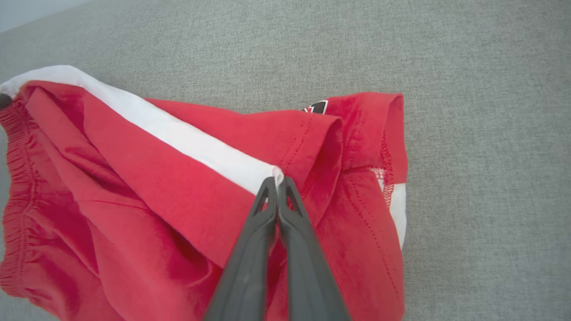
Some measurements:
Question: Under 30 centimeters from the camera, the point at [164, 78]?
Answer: yes

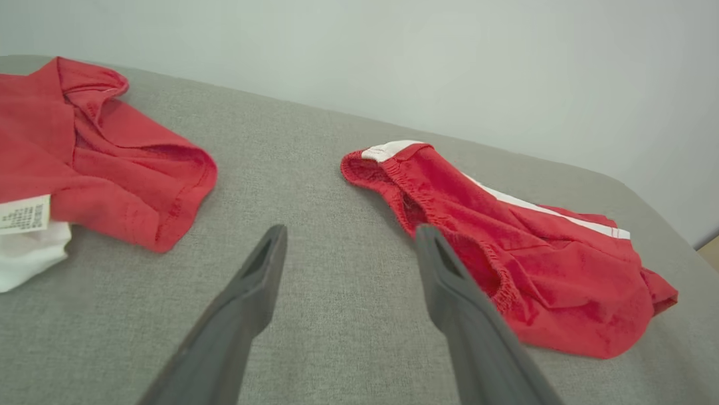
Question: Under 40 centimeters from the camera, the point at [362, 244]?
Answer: yes

